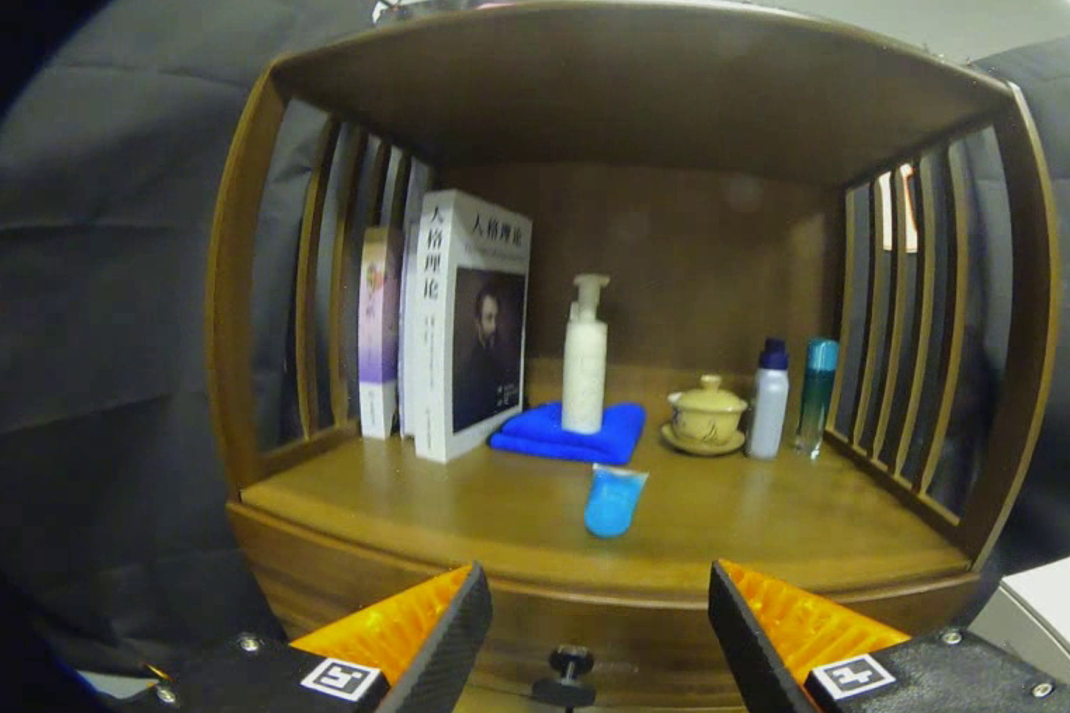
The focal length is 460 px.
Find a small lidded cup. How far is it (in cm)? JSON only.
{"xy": [708, 416], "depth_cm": 42.0}
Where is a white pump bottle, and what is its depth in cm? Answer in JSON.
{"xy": [584, 358], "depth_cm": 44.4}
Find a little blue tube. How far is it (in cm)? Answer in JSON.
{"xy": [611, 501], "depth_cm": 27.8}
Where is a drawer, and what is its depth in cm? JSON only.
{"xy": [656, 646], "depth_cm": 21.4}
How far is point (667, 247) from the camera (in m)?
0.520
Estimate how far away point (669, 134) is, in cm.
38.9
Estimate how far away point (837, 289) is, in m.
0.497
